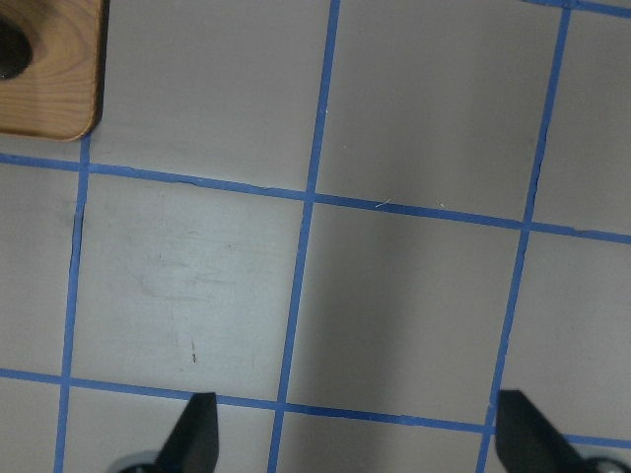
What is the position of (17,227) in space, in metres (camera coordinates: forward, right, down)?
(0.487, -0.325, -0.009)

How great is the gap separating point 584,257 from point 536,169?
0.113 m

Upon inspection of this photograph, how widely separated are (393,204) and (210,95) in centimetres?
22.7

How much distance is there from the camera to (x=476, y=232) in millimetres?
501

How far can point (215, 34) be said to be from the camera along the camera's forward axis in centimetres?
47.3

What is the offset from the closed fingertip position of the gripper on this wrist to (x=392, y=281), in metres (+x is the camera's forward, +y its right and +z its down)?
(0.344, 0.069, -0.008)

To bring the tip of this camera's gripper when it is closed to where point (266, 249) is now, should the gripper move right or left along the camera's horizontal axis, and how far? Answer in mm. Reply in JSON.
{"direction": "left", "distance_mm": 70}

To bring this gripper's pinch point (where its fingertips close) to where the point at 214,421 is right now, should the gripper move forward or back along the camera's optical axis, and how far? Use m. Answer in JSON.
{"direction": "back", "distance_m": 0.018}

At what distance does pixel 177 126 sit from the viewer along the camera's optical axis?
481mm

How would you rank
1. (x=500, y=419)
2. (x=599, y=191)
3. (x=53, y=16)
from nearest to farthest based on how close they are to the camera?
(x=500, y=419) → (x=53, y=16) → (x=599, y=191)

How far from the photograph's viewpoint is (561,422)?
0.527 metres

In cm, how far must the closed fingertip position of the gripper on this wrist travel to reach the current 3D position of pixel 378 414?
39.2

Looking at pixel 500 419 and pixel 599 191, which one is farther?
pixel 599 191

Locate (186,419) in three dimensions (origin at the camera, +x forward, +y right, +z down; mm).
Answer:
(127, -37, 51)

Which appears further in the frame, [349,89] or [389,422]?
[389,422]

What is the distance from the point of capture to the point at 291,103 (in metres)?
0.482

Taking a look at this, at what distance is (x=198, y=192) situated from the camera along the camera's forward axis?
48.9cm

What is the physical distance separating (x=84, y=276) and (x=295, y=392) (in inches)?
10.43

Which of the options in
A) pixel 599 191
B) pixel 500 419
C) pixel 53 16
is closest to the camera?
pixel 500 419

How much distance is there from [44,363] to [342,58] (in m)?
0.464

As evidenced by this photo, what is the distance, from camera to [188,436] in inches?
4.66

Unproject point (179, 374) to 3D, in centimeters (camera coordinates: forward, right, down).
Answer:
(50.9, -15.6, 15.6)

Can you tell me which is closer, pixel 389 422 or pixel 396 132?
pixel 396 132

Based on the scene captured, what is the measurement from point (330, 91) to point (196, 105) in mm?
142

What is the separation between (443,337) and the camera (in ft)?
1.681

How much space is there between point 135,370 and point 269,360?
14.9 centimetres

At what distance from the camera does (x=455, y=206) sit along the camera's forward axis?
49.8 centimetres
